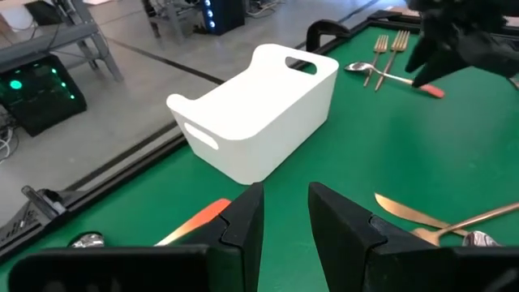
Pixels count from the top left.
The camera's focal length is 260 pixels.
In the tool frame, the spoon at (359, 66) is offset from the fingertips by 6 inches right, 1 inch up and 15 inches forward.
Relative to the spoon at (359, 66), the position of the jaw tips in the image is lower.
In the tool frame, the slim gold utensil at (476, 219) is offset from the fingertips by 8 inches right, 4 inches down and 4 inches forward.
